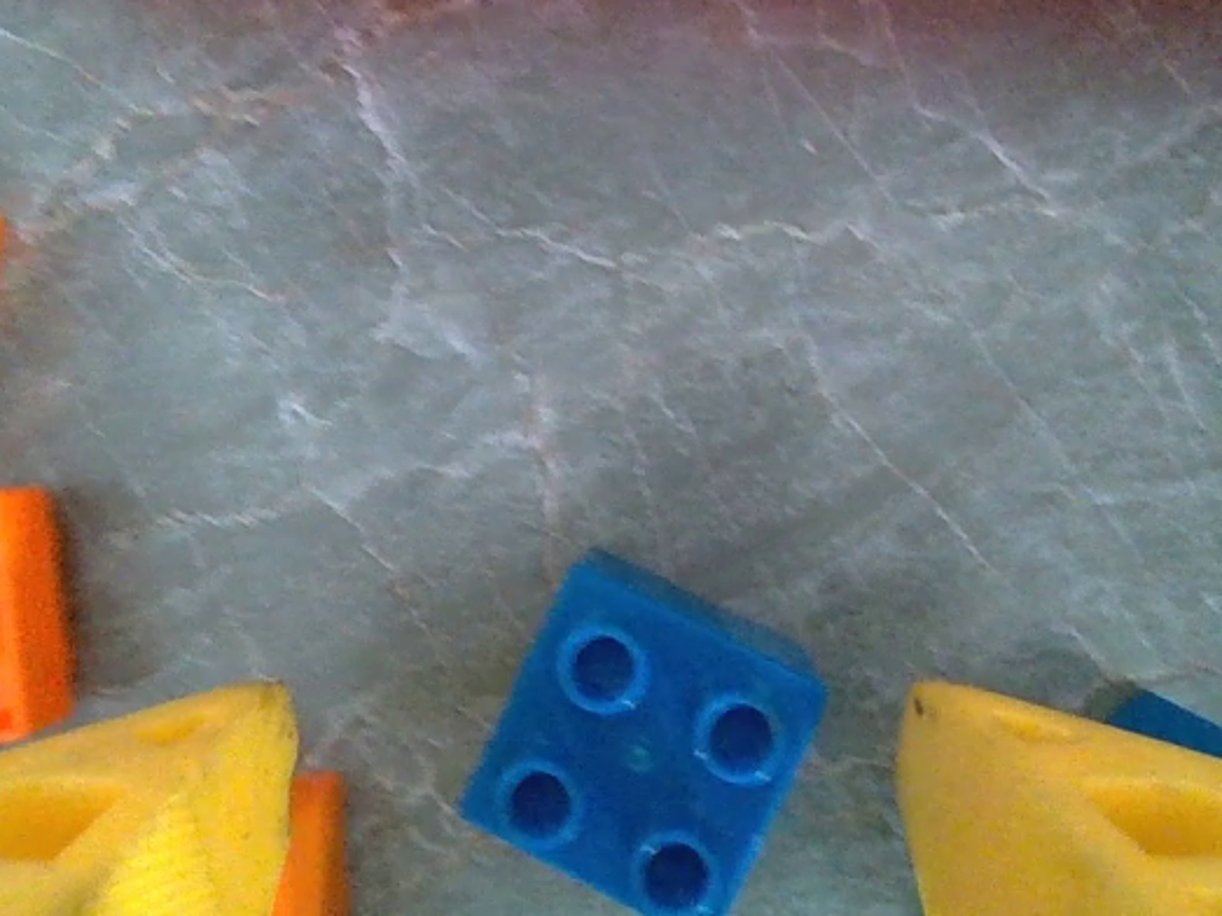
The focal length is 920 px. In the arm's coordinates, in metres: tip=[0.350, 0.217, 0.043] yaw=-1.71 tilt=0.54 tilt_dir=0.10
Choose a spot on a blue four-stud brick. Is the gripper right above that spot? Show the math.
Blue four-stud brick: at (646, 767)
Where the gripper would land: (605, 715)
Gap right in the picture ≈ 0.004 m
Gap up in the picture ≈ -0.006 m
Picture right, in the arm's axes = (cos(yaw), sin(yaw)) = (cos(-1.71), sin(-1.71)) = (-0.139, -0.990)
Picture up, in the arm's axes = (-sin(yaw), cos(yaw)) = (0.990, -0.139)
Move = gap right · picture right + gap up · picture up = 0.004 · (-0.139, -0.990) + (-0.006) · (0.990, -0.139) = (-0.006, -0.003) m
Goal = tip + move = (0.350, 0.217) + (-0.006, -0.003) = (0.344, 0.214) m
Distance to move = √((-0.006)² + (-0.003)²) = 0.007 m
Lined up (within 0.02 m)? 0.007 < 0.02, so yes
